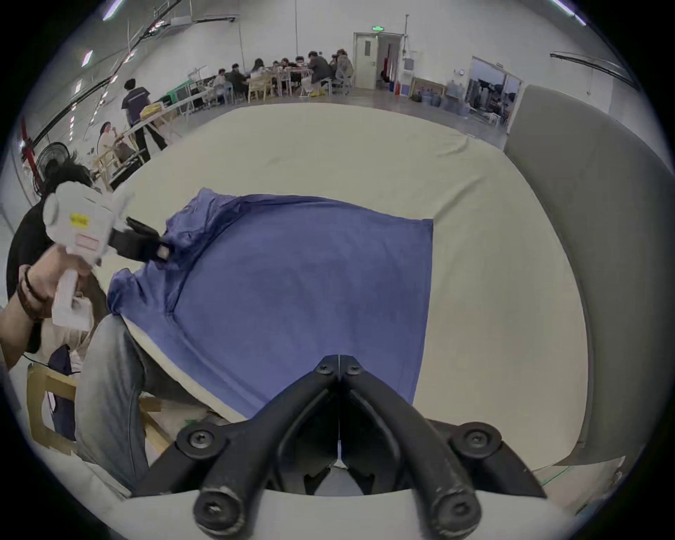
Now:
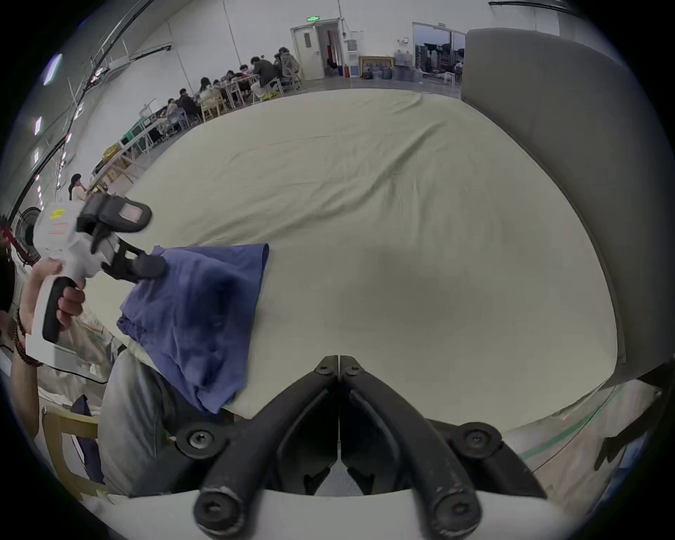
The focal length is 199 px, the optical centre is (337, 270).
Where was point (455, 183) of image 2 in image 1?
[481, 253]
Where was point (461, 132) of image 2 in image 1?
[498, 193]
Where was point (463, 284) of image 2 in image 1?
[462, 357]
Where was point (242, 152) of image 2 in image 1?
[283, 155]
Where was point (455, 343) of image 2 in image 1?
[440, 407]
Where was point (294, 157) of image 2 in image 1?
[336, 180]
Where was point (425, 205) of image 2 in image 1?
[450, 271]
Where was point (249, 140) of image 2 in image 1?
[292, 142]
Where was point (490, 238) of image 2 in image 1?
[498, 317]
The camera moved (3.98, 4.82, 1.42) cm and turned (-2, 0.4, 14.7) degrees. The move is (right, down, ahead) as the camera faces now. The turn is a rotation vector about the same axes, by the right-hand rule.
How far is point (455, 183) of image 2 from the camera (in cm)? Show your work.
Match in image 1: (481, 253)
Lens distortion: too large to triangulate
Depth ≈ 31.1 cm
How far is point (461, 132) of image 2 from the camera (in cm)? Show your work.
Match in image 1: (498, 193)
Lens distortion: too large to triangulate
Depth ≈ 44.0 cm
